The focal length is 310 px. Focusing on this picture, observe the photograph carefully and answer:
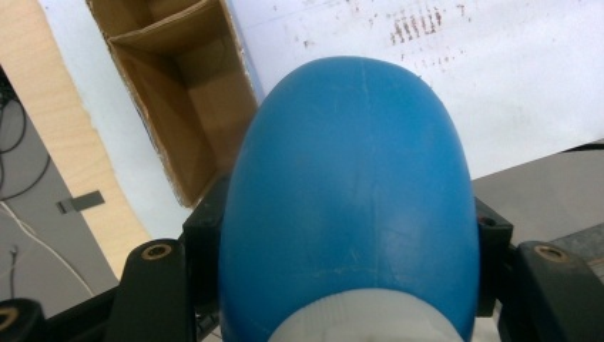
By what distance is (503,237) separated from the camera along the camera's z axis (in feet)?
0.253

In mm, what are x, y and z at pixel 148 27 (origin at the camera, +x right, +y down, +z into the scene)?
(-123, -115, 246)

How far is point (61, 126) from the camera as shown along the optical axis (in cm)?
43.4

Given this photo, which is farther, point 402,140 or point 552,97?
point 552,97

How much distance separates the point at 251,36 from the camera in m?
0.408

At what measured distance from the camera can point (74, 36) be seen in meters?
0.404

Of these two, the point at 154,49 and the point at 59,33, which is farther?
the point at 59,33

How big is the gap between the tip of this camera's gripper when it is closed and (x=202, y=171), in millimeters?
278

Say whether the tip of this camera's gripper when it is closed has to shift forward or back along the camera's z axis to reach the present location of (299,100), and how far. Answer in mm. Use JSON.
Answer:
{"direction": "back", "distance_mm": 35}

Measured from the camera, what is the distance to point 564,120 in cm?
46.4

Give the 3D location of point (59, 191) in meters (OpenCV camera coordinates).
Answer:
(-0.870, 0.072, 1.099)

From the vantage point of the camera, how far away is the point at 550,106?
0.458m

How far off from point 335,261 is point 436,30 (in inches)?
17.89

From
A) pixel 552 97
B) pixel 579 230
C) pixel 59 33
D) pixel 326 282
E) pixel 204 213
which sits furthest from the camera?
pixel 579 230

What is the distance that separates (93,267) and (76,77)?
1022 mm

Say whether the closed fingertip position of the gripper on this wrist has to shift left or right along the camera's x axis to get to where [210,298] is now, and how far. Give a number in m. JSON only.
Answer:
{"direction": "left", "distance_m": 0.033}

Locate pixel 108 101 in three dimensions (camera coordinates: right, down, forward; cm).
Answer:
(-26.7, -9.7, 42.5)

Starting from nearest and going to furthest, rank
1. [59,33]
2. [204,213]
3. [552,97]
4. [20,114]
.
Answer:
[204,213] < [59,33] < [552,97] < [20,114]

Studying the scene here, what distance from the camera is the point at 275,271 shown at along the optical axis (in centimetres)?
6.3

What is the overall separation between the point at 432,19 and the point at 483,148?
0.667 feet

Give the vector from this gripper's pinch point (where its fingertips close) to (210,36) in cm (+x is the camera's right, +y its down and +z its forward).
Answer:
(-11.7, -16.7, 24.9)

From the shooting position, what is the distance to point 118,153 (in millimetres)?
442

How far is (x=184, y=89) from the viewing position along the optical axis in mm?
408

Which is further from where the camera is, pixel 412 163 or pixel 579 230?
pixel 579 230

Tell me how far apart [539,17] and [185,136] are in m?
0.501

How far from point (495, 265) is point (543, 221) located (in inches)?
54.20

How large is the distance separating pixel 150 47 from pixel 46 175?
42.99 inches
